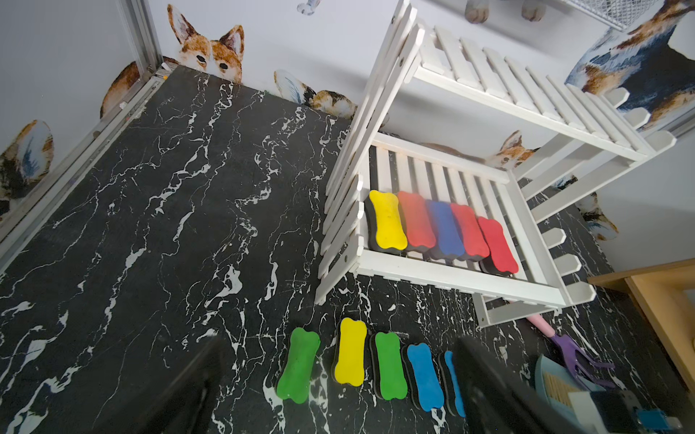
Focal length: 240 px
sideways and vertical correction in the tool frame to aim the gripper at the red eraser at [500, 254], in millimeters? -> Right: 195 millimeters; down: 87 millimeters
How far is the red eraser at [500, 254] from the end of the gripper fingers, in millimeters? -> About 278 millimeters
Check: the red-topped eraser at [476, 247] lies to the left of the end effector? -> No
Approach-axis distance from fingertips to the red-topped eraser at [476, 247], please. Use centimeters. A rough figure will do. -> About 18 centimeters
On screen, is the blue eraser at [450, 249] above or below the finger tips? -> Above
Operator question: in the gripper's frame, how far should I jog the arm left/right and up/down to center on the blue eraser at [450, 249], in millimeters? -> Right: 124 millimeters; down: 71 millimeters
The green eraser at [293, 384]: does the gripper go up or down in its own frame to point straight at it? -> Down
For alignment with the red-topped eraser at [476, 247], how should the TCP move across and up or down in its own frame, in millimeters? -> Right: 162 millimeters; down: 77 millimeters
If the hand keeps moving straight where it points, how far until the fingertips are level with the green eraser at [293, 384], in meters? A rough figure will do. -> About 0.10 meters
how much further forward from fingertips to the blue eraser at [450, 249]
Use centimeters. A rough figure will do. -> About 16 centimeters
